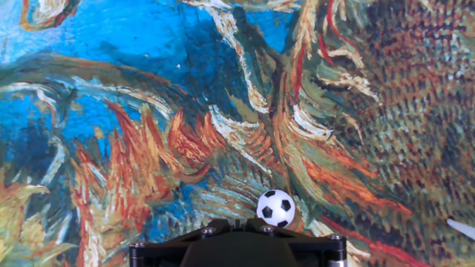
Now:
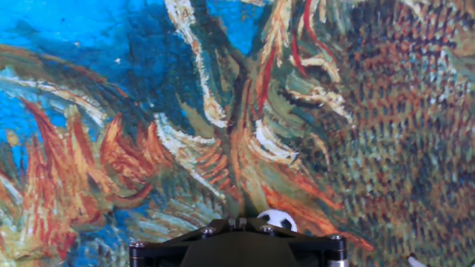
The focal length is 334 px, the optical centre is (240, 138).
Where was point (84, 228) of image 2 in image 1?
[156, 203]
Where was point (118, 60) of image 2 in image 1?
[179, 66]
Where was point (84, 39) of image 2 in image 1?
[152, 51]
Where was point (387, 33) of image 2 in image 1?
[401, 23]
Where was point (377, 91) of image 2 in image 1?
[398, 73]
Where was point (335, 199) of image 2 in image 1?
[370, 168]
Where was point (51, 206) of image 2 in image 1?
[129, 186]
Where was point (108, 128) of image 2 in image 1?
[173, 120]
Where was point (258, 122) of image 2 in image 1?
[295, 106]
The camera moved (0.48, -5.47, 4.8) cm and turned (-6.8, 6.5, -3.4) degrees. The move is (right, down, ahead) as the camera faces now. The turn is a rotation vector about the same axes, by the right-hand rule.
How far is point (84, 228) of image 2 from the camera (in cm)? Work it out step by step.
In image 1: (156, 203)
Lens distortion: small
Corrected for the turn = (156, 203) rotated by (6.8, -6.5, 3.4) degrees = (113, 158)
Disparity in y = 158 − 228 = -70 px
Pixels from centre = 158 − 138 = 20 px
Depth = (focal length × move down − pixels from centre × move ahead) / disparity = (334 × (-5.47) − 20 × 4.8) / (-70) = (-1826.98 − 96) / (-70) = -1922.98 / (-70) = 27.5 cm
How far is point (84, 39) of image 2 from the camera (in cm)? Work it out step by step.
In image 1: (152, 51)
Lens distortion: small
Corrected for the turn = (152, 51) rotated by (6.8, -6.5, 3.4) degrees = (112, -4)
Disparity in y = -4 − 39 = -43 px
Pixels from centre = -4 − 138 = -142 px
Depth = (focal length × move down − pixels from centre × move ahead) / disparity = (334 × (-5.47) − (-142) × 4.8) / (-43) = (-1826.98 − (-681.6)) / (-43) = -1145.38 / (-43) = 26.6 cm
